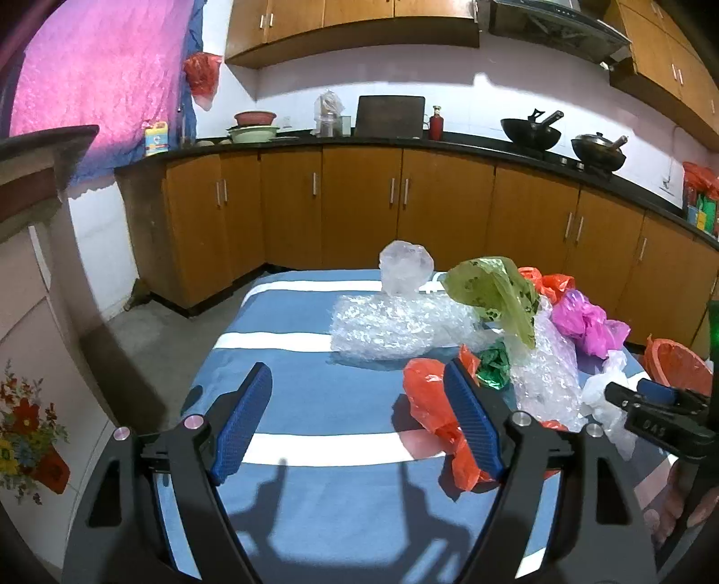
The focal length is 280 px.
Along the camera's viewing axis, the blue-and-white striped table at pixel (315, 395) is 22.8 centimetres out.
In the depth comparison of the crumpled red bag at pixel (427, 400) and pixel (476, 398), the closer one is pixel (476, 398).
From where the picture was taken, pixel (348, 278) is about 43.8 centimetres away.
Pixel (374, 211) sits 118.1 centimetres from the camera.
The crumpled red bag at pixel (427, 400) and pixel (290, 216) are 133.5 centimetres apart.
